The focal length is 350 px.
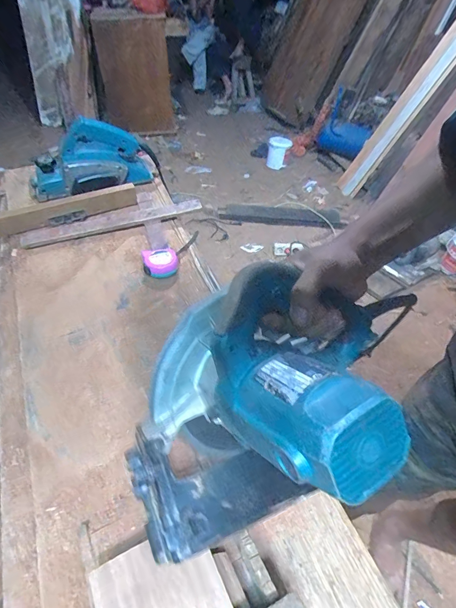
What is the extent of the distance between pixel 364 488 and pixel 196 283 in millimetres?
543

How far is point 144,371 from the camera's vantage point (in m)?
0.578

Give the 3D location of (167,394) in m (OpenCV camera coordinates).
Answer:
(-0.062, 0.092, 0.359)

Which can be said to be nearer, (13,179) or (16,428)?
(16,428)

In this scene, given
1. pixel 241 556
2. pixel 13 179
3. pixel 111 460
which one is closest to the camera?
pixel 241 556

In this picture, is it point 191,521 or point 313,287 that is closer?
point 313,287

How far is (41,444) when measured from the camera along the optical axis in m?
0.499

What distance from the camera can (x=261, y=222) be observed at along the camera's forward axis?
2.255 meters

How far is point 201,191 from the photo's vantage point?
105.80 inches

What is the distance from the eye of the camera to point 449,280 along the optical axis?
5.725ft

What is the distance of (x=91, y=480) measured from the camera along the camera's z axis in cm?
46.9

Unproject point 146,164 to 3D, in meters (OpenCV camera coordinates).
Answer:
(-0.216, -0.371, 0.936)

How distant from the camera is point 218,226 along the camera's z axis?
2182mm

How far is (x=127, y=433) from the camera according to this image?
516 millimetres

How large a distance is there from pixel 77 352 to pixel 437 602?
3.531 feet

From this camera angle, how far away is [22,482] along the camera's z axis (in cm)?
47.3

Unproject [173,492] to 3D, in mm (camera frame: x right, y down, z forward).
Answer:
(-56, 193, 359)

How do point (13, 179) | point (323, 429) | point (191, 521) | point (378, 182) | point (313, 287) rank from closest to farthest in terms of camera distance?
1. point (323, 429)
2. point (313, 287)
3. point (191, 521)
4. point (13, 179)
5. point (378, 182)

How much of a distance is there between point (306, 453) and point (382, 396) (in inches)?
2.42

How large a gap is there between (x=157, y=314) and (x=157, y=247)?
0.180 meters

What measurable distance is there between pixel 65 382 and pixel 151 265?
265 millimetres

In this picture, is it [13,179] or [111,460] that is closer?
[111,460]

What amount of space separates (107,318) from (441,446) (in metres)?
0.578
